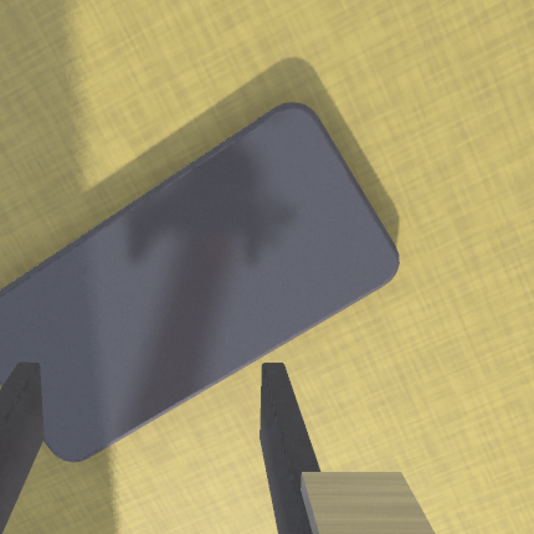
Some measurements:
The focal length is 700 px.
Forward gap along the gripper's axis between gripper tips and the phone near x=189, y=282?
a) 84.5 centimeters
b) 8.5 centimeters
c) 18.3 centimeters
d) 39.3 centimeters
b

